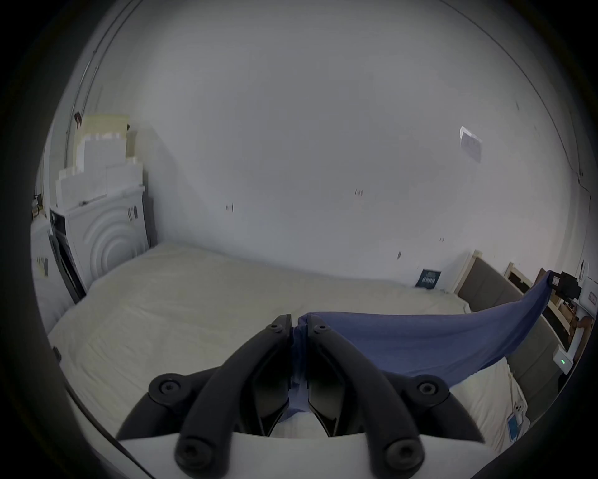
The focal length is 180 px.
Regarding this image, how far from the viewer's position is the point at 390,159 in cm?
73.0

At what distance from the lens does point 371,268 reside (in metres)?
0.953

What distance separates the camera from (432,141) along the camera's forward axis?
0.657 meters

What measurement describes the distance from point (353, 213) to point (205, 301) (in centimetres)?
77.0

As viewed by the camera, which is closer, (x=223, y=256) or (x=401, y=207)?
(x=401, y=207)

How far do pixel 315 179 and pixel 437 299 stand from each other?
985 millimetres

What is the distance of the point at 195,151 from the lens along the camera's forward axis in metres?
0.786

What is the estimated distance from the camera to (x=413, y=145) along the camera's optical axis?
685 mm

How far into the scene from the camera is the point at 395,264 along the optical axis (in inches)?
36.75

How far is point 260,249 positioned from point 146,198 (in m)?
0.919

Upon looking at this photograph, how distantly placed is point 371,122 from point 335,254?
0.710 metres

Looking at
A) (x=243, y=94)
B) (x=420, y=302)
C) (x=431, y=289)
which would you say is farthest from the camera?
(x=431, y=289)

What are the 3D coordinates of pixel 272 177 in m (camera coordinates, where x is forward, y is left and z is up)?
(0.818, 0.130, 0.305)

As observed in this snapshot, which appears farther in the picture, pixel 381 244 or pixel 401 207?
pixel 381 244

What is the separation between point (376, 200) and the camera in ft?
2.671

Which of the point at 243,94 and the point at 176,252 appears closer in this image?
the point at 243,94

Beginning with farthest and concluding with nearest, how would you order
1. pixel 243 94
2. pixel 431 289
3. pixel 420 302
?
pixel 431 289, pixel 420 302, pixel 243 94

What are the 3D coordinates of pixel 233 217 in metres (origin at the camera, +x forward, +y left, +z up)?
(0.912, 0.357, 0.120)

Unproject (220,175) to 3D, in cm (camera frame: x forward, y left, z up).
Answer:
(83.0, 41.4, 33.9)

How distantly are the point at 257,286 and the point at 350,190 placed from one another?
62.1cm

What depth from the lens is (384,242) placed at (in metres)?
0.891

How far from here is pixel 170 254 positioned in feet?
2.548

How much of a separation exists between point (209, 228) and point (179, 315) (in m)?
0.583
